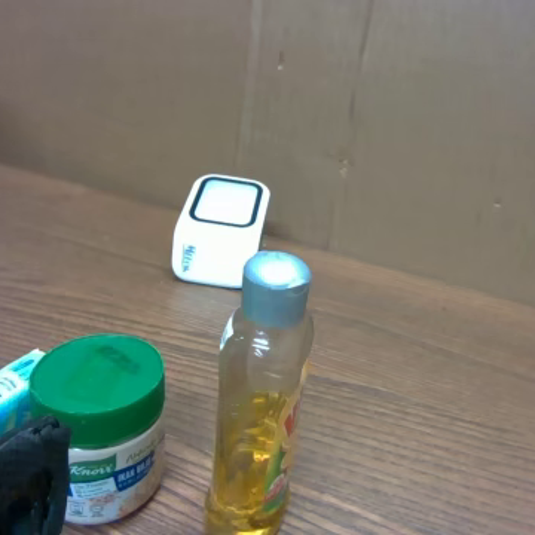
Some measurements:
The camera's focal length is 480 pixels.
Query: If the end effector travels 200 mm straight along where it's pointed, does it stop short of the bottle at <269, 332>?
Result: No
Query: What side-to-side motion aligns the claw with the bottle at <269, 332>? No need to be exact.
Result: Left: 24 mm
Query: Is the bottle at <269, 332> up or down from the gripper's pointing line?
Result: Down
